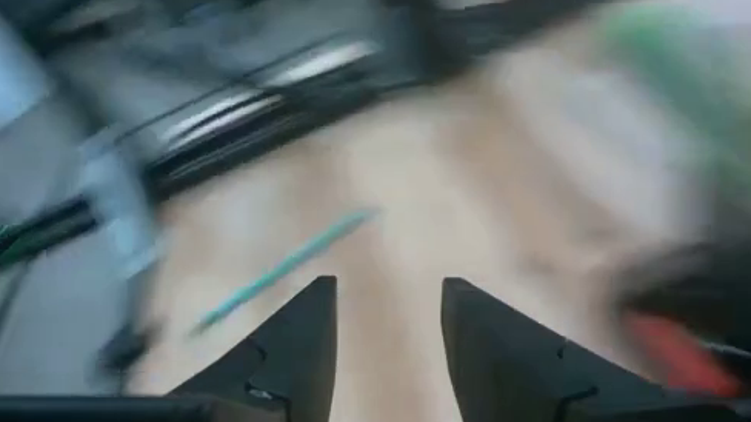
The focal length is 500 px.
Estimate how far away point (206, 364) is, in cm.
40.0
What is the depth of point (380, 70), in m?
0.576
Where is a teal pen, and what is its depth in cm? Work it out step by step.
Pixel: (350, 222)
Edges: (192, 329), (369, 209)
Size in pixels = √((369 - 192)² + (329 - 209)²) = 214 px
True size ≈ 18.7 cm
Distance from the camera = focal length · true size / size in pixels = 500 · 18.7 / 214 = 43.7 cm
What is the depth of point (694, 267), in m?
0.281
